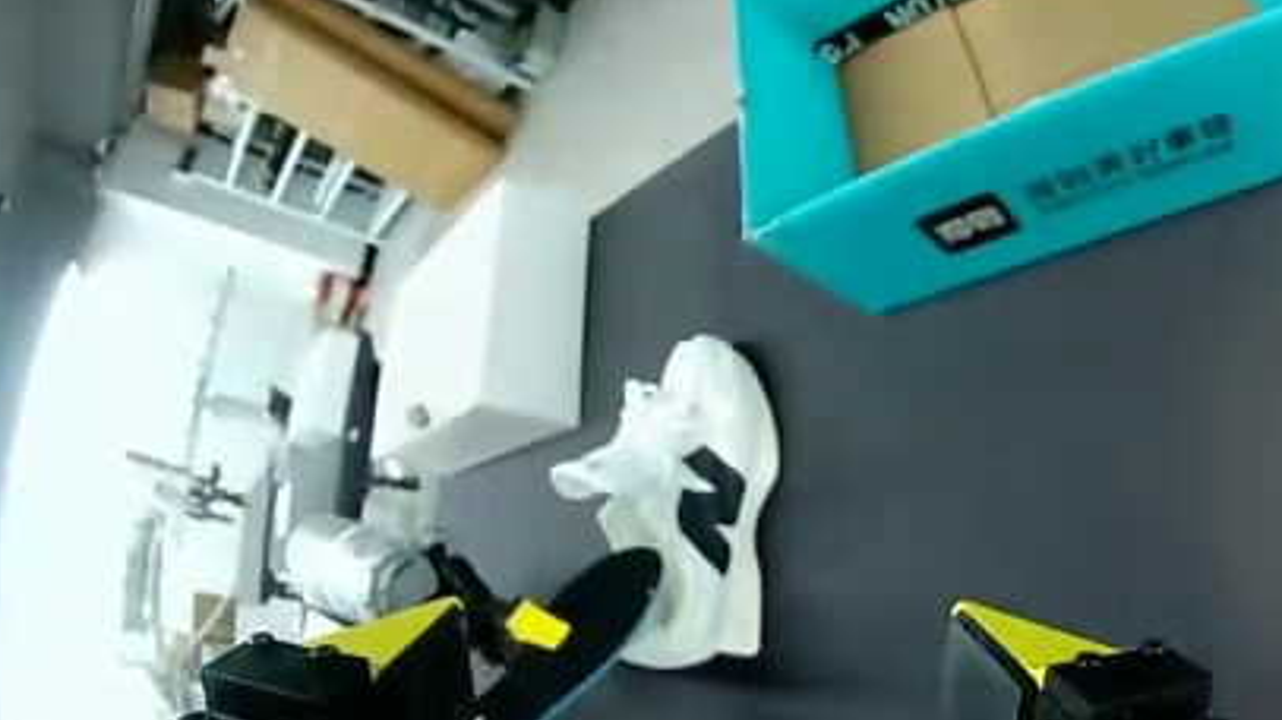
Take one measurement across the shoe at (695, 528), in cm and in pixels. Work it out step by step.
Physical size ≈ 25.1 cm
Edges: (637, 384), (747, 656)
Size in pixels = √((747 − 637)² + (656 − 384)²) = 293 px
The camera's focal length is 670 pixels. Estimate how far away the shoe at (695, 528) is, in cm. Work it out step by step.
Distance from the camera = focal length × physical size ÷ size in pixels = 670 × 25.1 ÷ 293 = 57.4 cm
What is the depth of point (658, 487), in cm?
51.2
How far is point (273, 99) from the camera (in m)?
2.901
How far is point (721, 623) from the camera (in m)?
0.509
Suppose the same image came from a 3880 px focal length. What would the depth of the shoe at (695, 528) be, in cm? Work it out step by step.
Distance from the camera = focal length × physical size ÷ size in pixels = 3880 × 25.1 ÷ 293 = 332.4 cm
